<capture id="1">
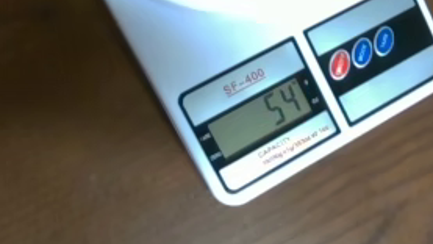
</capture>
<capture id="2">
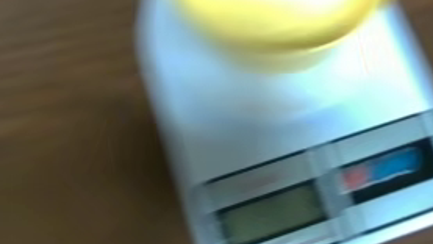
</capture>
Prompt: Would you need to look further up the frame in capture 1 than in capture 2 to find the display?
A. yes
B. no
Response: A

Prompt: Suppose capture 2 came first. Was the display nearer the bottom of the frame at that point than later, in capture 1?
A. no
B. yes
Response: B

